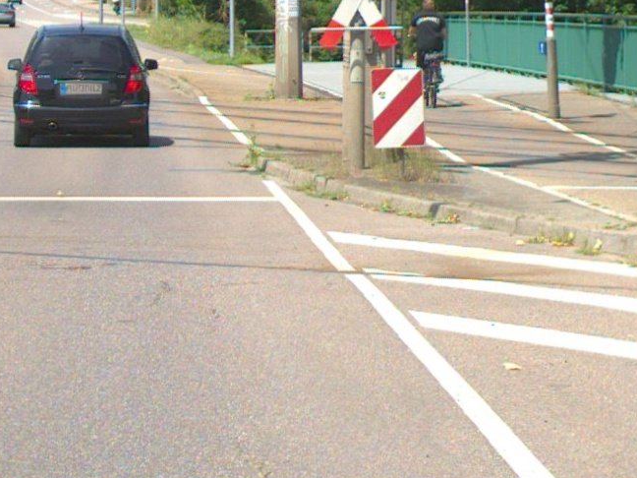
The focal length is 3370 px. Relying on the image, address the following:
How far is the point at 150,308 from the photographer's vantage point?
19305 mm

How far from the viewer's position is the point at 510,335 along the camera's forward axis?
1768cm

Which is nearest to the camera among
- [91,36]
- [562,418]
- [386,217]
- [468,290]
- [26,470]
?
[26,470]

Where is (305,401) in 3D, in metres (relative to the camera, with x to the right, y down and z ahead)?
(-0.06, 0.69, 14.43)

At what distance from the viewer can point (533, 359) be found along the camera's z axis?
16.3 meters

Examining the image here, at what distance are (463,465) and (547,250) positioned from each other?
12.6m

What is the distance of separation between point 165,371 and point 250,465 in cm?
344

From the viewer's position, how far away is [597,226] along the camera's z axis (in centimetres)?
2568

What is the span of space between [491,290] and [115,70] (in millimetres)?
22012

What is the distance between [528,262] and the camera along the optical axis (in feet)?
78.2

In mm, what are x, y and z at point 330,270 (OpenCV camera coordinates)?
(82, 212, 22580)

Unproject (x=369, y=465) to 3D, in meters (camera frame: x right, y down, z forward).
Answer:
(0.18, 0.81, 12.23)

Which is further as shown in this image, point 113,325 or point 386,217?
point 386,217

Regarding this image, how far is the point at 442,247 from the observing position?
25.2 m

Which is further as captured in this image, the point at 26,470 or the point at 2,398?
the point at 2,398

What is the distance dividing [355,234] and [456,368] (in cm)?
1078

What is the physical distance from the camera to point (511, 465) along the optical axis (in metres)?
12.3

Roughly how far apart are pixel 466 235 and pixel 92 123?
16369 mm

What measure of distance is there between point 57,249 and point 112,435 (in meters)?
11.6

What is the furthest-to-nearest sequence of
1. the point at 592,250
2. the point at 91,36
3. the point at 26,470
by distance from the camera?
1. the point at 91,36
2. the point at 592,250
3. the point at 26,470

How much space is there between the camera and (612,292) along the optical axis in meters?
20.9

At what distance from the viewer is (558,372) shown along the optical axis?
51.7ft

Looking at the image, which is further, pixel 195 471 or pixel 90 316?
pixel 90 316
